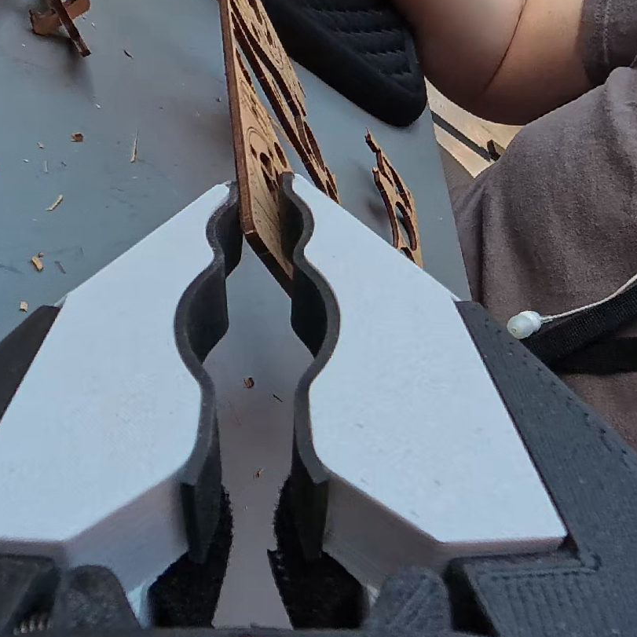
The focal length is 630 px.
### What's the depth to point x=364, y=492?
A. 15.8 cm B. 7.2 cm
B. 7.2 cm

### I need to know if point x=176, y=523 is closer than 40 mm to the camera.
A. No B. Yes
A. No

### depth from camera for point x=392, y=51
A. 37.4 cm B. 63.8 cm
A. 37.4 cm

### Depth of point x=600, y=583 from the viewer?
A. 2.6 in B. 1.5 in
A. 2.6 in

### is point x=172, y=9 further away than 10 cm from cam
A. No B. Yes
B. Yes

